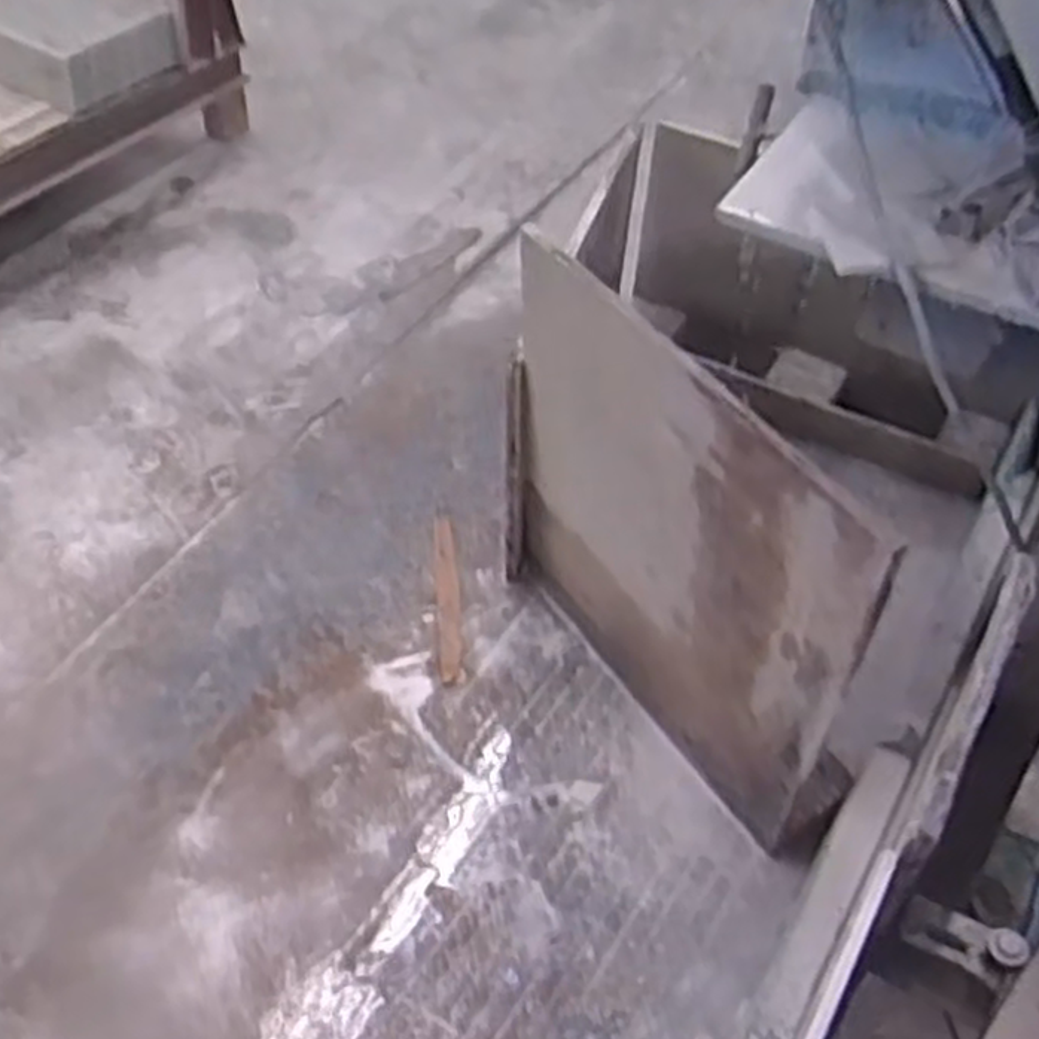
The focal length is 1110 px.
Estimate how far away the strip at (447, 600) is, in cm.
167.9
